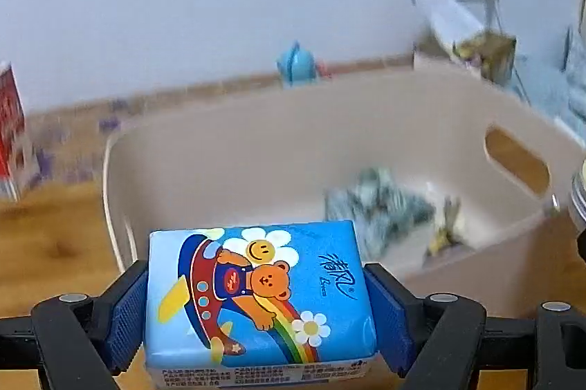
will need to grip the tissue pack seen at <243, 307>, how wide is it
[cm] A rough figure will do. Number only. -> 6
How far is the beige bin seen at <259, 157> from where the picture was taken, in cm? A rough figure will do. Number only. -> 40
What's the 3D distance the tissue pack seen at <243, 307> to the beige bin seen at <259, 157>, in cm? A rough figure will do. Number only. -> 27
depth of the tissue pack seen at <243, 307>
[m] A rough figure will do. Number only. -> 0.13
